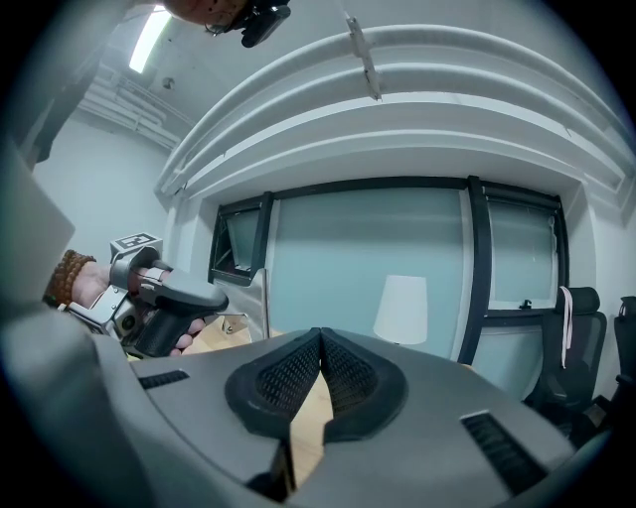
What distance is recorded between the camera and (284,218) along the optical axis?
132.4 centimetres

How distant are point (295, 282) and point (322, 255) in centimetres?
32.0

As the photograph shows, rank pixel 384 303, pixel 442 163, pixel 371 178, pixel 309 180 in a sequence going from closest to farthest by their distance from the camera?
pixel 384 303 < pixel 442 163 < pixel 371 178 < pixel 309 180

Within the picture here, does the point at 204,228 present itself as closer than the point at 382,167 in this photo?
No

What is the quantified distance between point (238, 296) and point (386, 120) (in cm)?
107.1

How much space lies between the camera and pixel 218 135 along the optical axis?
86.5cm

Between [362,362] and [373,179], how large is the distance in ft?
3.764

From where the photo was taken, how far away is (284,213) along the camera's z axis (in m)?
1.333

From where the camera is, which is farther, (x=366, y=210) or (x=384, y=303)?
(x=366, y=210)

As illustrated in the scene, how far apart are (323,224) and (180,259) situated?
208.7 centimetres

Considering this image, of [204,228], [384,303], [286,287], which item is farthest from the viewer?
[204,228]

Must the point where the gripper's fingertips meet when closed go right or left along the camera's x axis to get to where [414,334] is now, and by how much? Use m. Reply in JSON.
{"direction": "right", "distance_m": 0.243}

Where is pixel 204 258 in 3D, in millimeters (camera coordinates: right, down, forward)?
(-1484, 66, 1653)

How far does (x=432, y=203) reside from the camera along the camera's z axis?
833 mm

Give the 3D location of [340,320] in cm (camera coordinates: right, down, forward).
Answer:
(15.1, 48.4, 100.8)

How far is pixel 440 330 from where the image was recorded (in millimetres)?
728

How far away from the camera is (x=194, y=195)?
1.688 metres

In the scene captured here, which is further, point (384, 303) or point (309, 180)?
point (309, 180)

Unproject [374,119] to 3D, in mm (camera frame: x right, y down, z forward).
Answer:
(318, -777, 665)

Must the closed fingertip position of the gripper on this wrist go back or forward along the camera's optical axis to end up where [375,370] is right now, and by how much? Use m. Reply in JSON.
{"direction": "back", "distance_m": 0.052}

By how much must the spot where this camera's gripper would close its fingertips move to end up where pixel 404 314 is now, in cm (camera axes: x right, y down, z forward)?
(22.3, 10.0, 22.5)

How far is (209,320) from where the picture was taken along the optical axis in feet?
0.522

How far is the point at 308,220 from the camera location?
47.88 inches

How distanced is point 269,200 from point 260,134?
0.588 m

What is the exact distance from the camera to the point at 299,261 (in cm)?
121.0

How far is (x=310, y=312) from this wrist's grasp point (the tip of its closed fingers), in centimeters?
108.9

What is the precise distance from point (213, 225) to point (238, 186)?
0.838 meters
